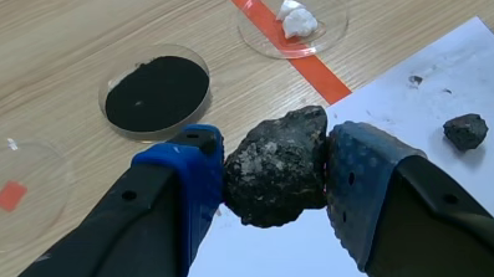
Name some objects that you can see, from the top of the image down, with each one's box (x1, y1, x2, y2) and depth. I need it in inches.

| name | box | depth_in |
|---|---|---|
| white rock | [276, 0, 304, 21] | 16.0 |
| white rock | [282, 7, 319, 39] | 15.5 |
| petri dish with black powder | [98, 45, 210, 142] | 15.3 |

